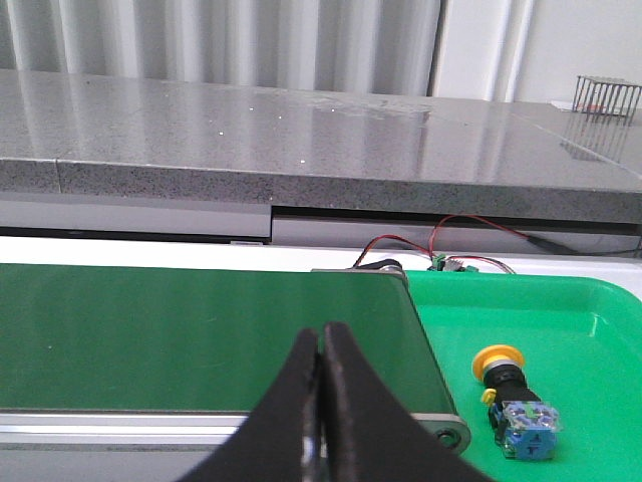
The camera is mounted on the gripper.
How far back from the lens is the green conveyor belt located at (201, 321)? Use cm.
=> 31.1 centimetres.
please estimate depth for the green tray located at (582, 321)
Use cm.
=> 43.8 centimetres.
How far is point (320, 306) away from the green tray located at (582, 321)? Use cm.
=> 25.4 centimetres.
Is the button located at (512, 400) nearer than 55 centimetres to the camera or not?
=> Yes.
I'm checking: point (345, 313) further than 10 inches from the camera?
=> Yes.
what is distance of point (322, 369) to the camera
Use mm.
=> 91 millimetres.
